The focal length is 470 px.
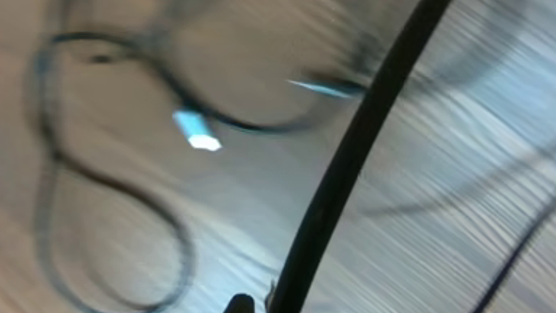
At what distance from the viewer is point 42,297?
1.282 ft

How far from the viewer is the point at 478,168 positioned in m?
0.289

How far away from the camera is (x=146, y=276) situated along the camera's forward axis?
36.3cm

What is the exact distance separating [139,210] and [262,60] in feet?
0.483

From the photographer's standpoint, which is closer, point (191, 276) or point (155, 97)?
point (155, 97)

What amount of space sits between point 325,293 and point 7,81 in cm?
28.8

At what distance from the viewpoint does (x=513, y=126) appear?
11.02 inches

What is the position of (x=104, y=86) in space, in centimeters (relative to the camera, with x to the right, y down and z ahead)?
(-12.6, -5.1, 33.8)

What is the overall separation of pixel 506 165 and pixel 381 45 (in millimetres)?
104

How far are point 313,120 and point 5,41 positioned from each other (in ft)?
0.797

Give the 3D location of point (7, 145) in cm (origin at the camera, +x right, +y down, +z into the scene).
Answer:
(-21.6, -0.9, 36.9)

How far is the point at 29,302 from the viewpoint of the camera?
395 mm

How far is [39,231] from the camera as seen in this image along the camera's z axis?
1.237 feet

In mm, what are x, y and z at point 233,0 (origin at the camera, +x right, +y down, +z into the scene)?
(-29, -101, 304)

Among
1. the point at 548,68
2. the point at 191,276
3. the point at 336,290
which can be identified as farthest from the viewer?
the point at 191,276

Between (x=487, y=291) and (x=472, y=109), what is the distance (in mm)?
118

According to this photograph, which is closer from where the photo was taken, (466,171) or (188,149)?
(466,171)

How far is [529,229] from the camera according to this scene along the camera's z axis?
29.0 cm

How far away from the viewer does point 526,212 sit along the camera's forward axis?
288 mm

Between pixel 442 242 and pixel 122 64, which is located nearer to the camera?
pixel 442 242

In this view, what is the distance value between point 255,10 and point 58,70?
6.19 inches

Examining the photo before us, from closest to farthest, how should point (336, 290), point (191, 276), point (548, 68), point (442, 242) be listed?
point (548, 68), point (442, 242), point (336, 290), point (191, 276)

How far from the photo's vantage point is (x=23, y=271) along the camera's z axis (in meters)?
0.390
